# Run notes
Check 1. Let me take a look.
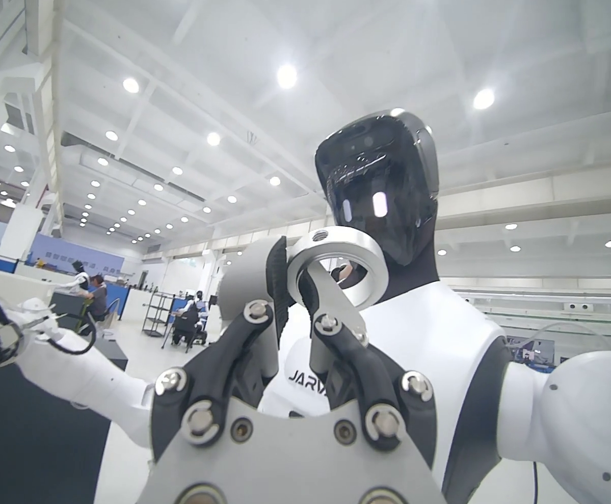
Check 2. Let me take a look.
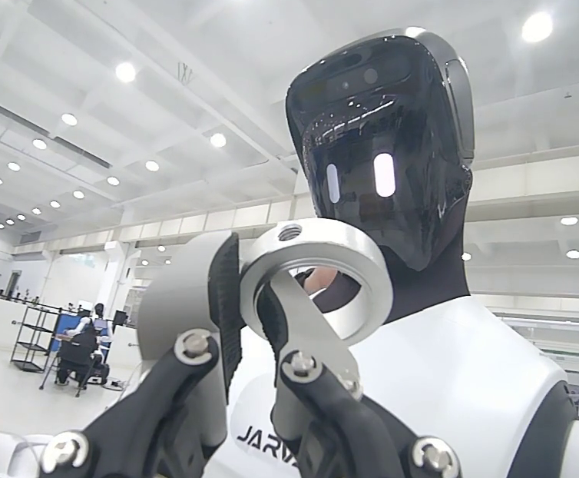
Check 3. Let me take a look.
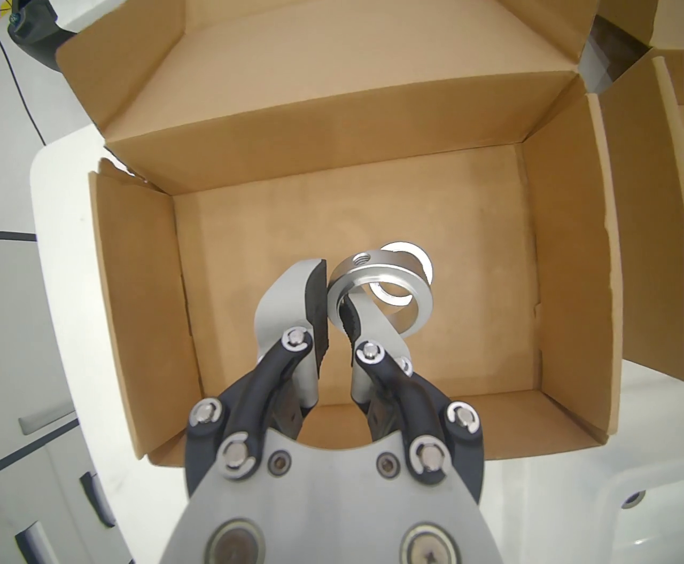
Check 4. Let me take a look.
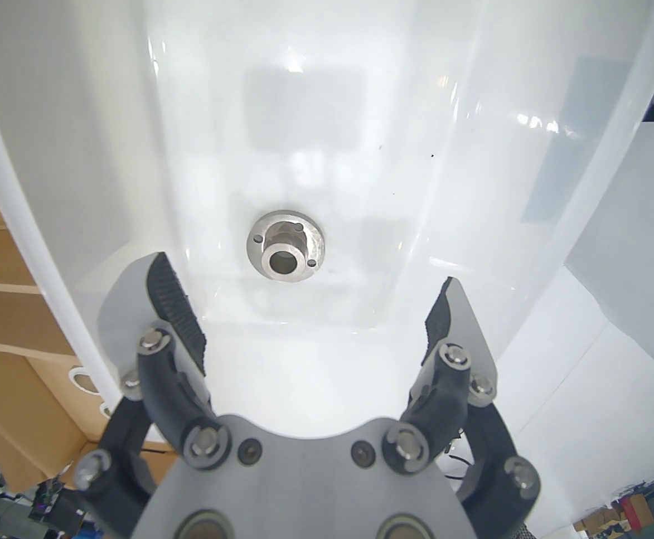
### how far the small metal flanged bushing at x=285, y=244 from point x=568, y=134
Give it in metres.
Approx. 0.19m.

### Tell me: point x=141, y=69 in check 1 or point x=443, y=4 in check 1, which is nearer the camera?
Point x=443, y=4 in check 1.

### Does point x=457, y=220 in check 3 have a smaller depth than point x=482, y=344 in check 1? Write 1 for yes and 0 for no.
1

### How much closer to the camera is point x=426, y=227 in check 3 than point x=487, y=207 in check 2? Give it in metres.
5.59m.

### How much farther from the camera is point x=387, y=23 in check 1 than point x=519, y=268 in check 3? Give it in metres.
3.01m.

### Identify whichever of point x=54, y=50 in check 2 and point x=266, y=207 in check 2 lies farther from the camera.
Point x=266, y=207 in check 2.

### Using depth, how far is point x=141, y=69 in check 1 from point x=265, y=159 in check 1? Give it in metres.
Approx. 2.64m.

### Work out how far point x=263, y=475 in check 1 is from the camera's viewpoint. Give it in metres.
Approx. 0.05m.

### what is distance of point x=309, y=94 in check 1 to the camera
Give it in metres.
Approx. 4.22m.

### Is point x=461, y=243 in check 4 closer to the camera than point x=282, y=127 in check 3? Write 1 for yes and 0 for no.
0

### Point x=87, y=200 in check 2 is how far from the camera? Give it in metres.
Approx. 7.42m.

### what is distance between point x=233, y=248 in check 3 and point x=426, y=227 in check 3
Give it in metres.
Approx. 0.16m.

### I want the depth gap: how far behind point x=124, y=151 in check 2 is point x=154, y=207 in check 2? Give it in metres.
Approx. 1.27m.

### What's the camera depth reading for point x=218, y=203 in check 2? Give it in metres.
Approx. 7.51m.

